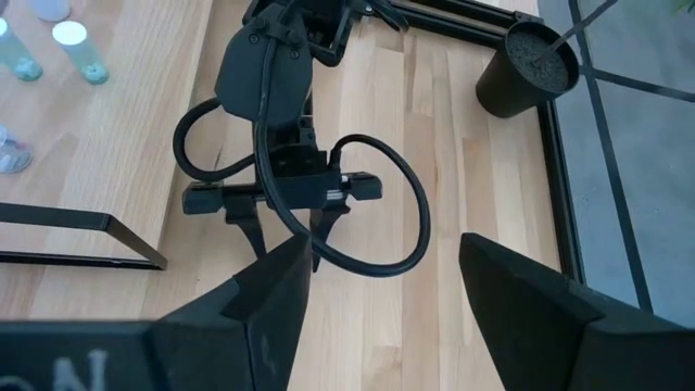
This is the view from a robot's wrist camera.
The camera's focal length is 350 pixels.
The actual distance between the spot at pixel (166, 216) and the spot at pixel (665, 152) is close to 2694 mm.
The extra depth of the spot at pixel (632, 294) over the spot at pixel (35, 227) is 1342 mm.
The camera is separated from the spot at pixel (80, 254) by 308 mm.
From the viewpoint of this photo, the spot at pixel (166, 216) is 346 mm away.
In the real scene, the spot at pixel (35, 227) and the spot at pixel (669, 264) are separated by 2436 mm, point to point.
